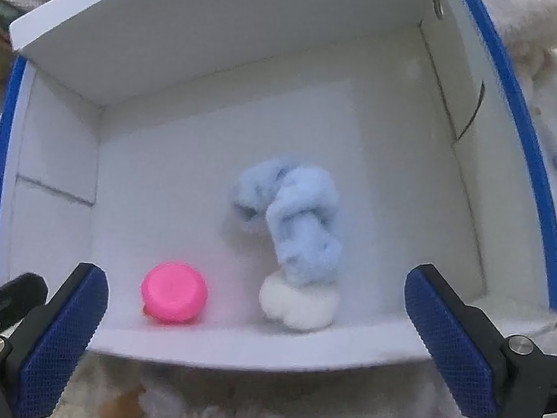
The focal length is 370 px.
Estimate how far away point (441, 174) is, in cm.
23.3
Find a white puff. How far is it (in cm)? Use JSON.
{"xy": [298, 307], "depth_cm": 18.6}
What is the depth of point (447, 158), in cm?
23.4
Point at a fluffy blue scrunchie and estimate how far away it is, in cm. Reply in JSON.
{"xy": [292, 217], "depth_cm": 19.6}
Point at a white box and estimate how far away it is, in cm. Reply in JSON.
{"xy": [238, 12], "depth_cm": 26.1}
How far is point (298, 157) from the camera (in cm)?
27.6
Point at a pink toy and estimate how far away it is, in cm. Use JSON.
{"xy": [175, 293], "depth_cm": 24.2}
